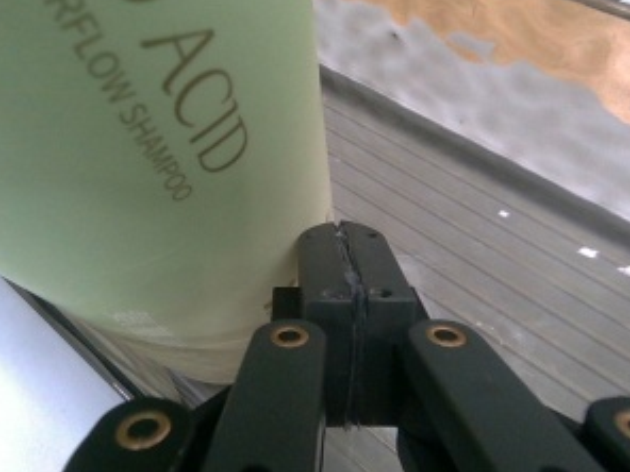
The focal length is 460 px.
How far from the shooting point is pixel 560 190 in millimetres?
186

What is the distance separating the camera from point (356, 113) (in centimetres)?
21.0

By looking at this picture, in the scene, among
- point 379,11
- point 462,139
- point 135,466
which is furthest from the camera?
point 462,139

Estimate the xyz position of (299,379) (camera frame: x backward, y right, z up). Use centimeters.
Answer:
(-6.2, -0.2, -1.9)

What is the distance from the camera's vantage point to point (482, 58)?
6.51 inches

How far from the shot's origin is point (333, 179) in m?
0.196

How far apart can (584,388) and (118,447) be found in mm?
152

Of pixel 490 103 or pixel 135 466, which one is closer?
pixel 135 466

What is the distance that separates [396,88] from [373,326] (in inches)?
6.03

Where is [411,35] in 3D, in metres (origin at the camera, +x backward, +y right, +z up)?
(-0.178, 0.037, 0.077)

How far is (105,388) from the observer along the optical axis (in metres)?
0.165

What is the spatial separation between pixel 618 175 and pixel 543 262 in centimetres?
4.0

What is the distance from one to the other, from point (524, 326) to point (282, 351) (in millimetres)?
126

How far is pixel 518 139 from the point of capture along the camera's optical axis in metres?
0.184

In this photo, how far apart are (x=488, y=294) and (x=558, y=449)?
12.4cm

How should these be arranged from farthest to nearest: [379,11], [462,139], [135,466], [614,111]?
[462,139], [379,11], [614,111], [135,466]

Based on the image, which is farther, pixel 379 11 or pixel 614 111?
pixel 379 11

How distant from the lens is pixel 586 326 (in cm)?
16.3

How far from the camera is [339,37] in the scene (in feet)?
0.669

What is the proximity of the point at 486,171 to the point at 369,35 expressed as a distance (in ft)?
0.244

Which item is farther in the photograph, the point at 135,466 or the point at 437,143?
the point at 437,143

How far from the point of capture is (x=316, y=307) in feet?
0.259

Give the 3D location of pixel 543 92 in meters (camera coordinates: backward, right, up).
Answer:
(-0.160, 0.078, 0.049)
